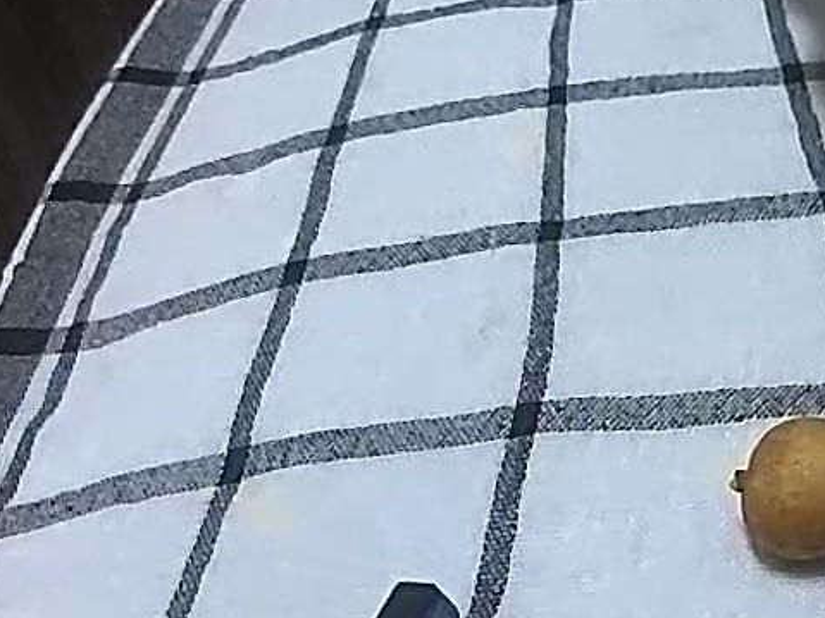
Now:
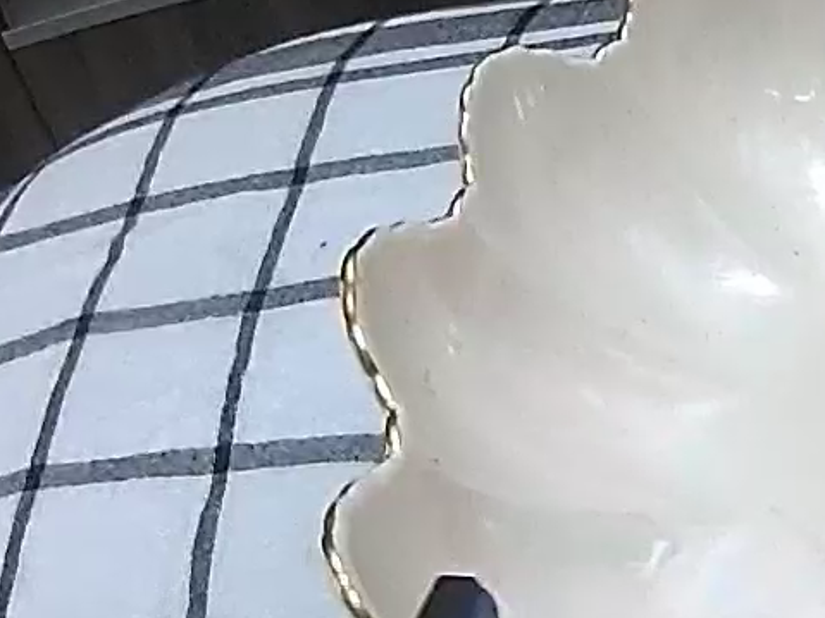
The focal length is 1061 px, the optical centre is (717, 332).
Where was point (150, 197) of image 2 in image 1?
out of view
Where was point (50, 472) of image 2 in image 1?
[390, 14]
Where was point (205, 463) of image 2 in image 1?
out of view
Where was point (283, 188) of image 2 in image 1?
out of view
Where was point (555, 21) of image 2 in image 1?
out of view
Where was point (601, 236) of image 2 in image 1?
out of view
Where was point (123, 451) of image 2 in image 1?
out of view
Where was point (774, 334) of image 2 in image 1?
out of view
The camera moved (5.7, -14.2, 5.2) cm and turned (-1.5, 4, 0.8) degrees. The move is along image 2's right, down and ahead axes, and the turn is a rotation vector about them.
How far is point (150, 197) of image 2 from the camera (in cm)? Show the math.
In image 1: out of view, so can't triangulate
Depth by eye ≈ 31.5 cm
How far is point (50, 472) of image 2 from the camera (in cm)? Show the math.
In image 1: (390, 14)
Lens distortion: too large to triangulate
Depth by eye ≈ 24.3 cm
